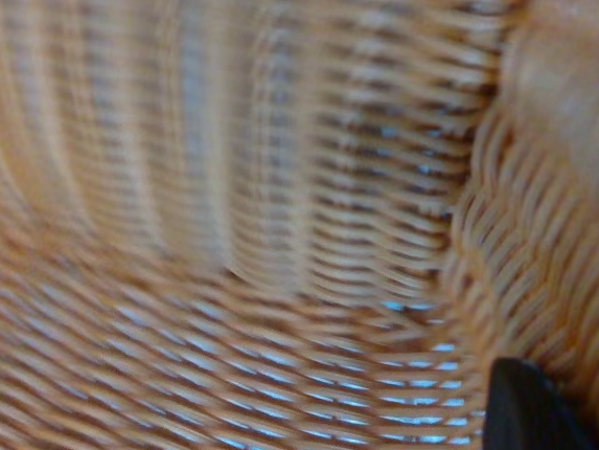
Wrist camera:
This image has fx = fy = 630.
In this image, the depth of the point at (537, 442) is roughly 93 millimetres.
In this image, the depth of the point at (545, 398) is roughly 105 millimetres.
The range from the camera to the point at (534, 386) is 108 millimetres.
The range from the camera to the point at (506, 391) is 111 millimetres.
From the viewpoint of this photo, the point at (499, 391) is 115 millimetres away.
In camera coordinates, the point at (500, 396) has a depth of 115 millimetres.
